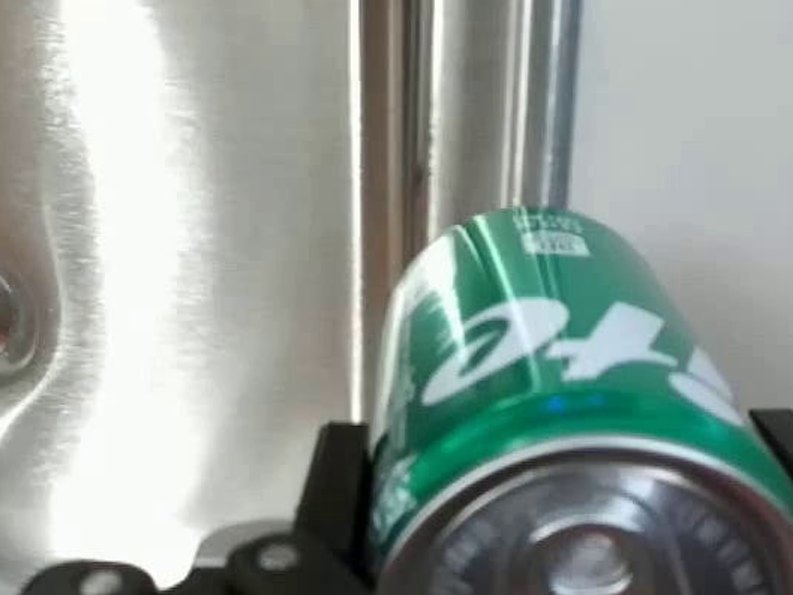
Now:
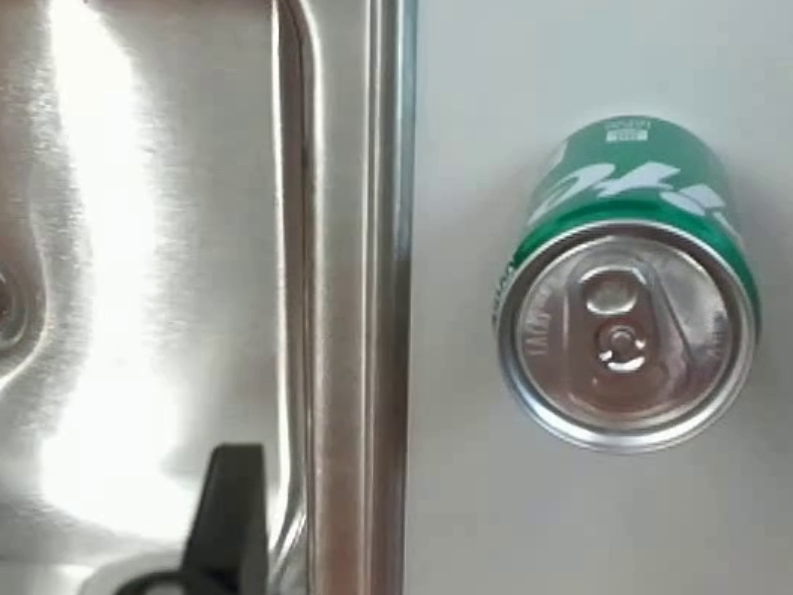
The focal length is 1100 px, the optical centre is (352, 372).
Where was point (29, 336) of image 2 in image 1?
[40, 358]
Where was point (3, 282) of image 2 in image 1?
[9, 293]
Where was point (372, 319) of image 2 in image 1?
hidden
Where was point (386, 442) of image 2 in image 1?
hidden
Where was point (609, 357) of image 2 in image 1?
moved
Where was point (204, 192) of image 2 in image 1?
[258, 174]
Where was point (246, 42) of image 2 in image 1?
out of view
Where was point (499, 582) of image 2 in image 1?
out of view
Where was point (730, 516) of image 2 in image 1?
out of view
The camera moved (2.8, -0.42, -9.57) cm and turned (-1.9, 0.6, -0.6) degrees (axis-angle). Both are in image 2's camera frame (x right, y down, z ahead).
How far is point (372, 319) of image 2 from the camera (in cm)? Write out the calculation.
Match in image 1: hidden, so can't triangulate
Depth by eye: about 36.0 cm
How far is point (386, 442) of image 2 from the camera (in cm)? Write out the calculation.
Match in image 1: hidden, so can't triangulate
Depth by eye: about 37.7 cm
